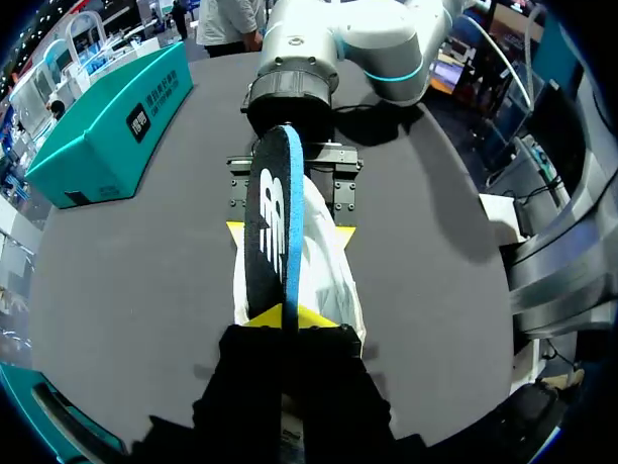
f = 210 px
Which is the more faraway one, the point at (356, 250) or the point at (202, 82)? The point at (202, 82) is the more distant one.
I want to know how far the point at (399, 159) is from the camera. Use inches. About 12.6 in.
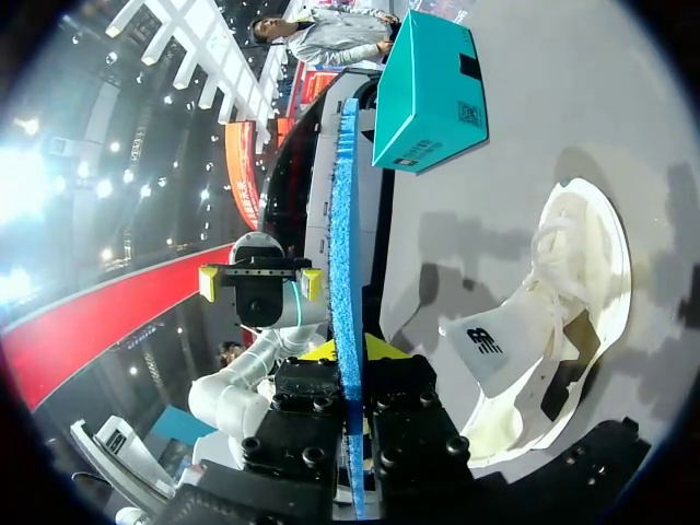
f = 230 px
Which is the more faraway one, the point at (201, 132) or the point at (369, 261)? The point at (201, 132) is the more distant one.
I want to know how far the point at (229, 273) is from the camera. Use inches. About 9.9 in.
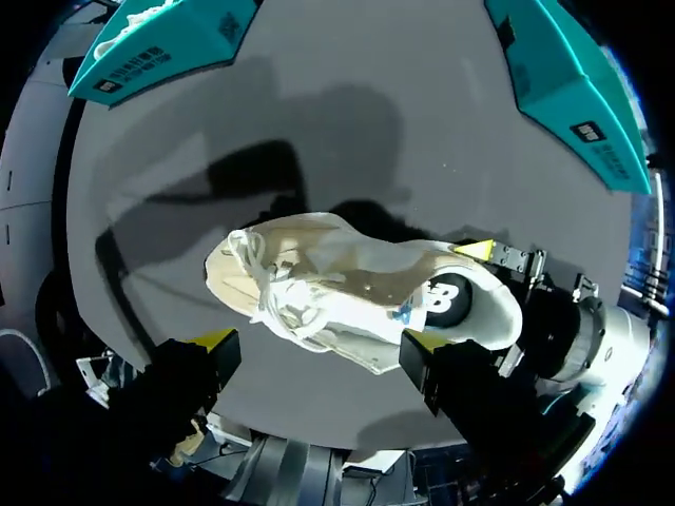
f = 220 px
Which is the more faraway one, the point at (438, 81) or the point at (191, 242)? The point at (191, 242) is the more distant one.
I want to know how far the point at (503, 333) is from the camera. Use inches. About 4.7 in.
